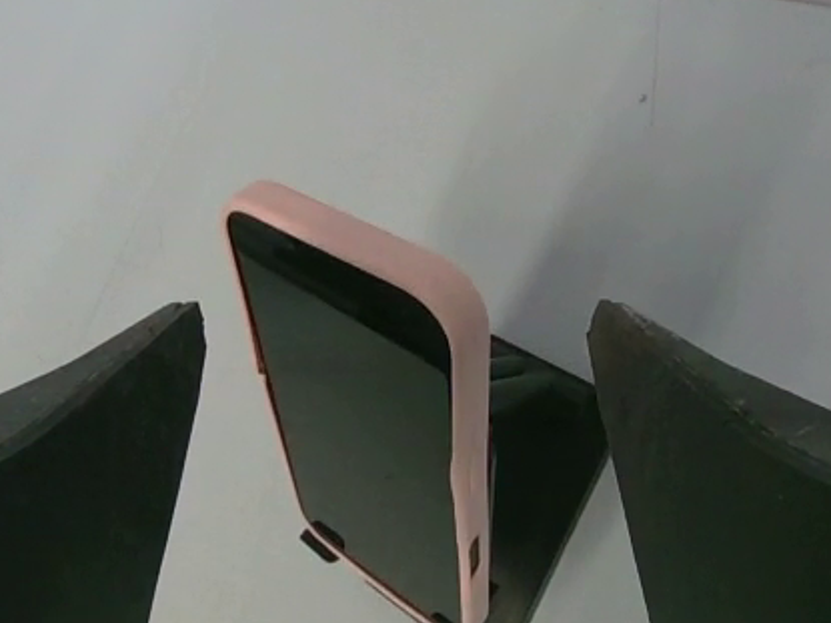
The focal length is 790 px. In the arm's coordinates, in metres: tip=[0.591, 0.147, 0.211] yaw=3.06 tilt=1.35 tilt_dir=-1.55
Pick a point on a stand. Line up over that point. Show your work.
Stand: at (541, 483)
Where the gripper would land: (417, 332)
Gap right in the picture ≈ -0.022 m, ignoring height (the point only appears right of the landing spot because of the viewpoint)
Gap up in the picture ≈ -0.010 m
Picture right, in the arm's axes = (cos(yaw), sin(yaw)) = (cos(3.06), sin(3.06)) = (-0.997, 0.082)
Picture up, in the arm's axes = (-sin(yaw), cos(yaw)) = (-0.082, -0.997)
Move = gap right × picture right + gap up × picture up = -0.022 × (-0.997, 0.082) + (-0.010) × (-0.082, -0.997) = (0.023, 0.008) m
New position = tip + move = (0.591, 0.147) + (0.023, 0.008) = (0.614, 0.155) m
Distance to move = √(0.023² + 0.008²) = 0.024 m
Lined up to begin with (within 0.02 m)? 0.024 ≥ 0.02, so no
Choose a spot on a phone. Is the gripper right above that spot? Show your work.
Phone: at (363, 433)
Where the gripper would land: (417, 332)
Gap right in the picture ≈ -0.035 m
Gap up in the picture ≈ -0.010 m
Picture right, in the arm's axes = (cos(yaw), sin(yaw)) = (cos(3.06), sin(3.06)) = (-0.997, 0.082)
Picture up, in the arm's axes = (-sin(yaw), cos(yaw)) = (-0.082, -0.997)
Move = gap right × picture right + gap up × picture up = -0.035 × (-0.997, 0.082) + (-0.010) × (-0.082, -0.997) = (0.036, 0.007) m
New position = tip + move = (0.591, 0.147) + (0.036, 0.007) = (0.627, 0.154) m
Distance to move = √(0.036² + 0.007²) = 0.037 m
Lined up (within 0.02 m)? 0.037 ≥ 0.02, so no
